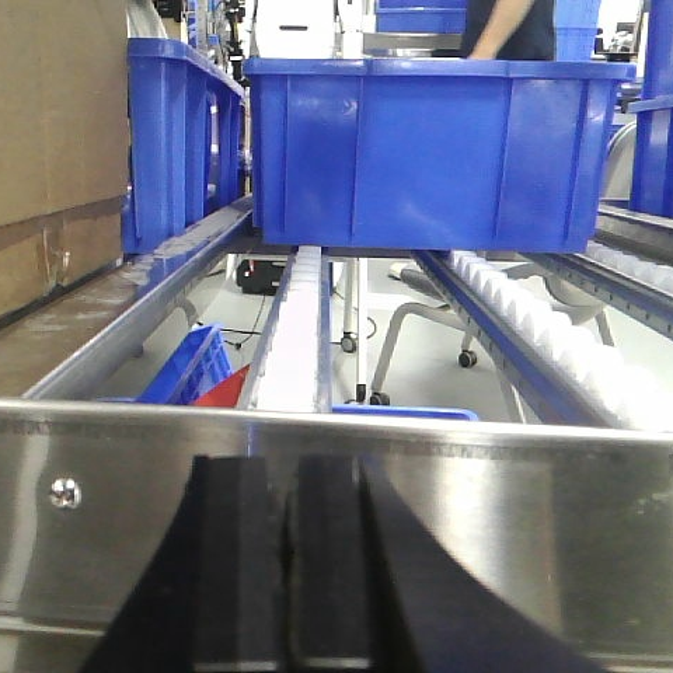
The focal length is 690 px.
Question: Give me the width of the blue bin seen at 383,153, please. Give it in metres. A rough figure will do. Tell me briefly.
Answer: Something like 0.18 m.

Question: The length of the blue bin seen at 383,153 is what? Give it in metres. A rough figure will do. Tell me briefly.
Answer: Somewhere around 0.34 m.

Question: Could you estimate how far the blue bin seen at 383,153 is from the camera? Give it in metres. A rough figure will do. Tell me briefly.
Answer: About 0.69 m from the camera.

